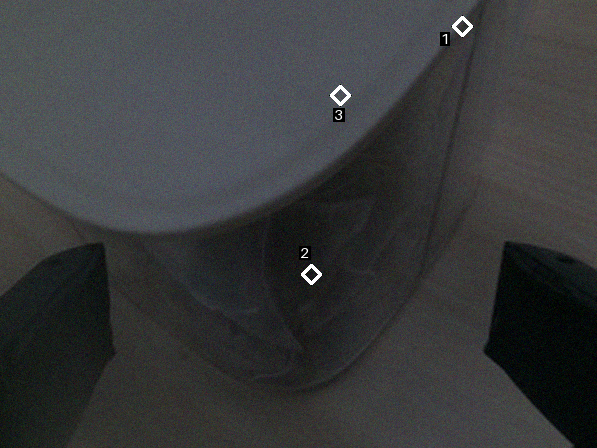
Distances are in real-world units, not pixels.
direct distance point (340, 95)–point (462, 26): 2.8 cm
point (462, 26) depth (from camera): 9.9 cm
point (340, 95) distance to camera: 9.5 cm
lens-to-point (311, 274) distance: 12.1 cm
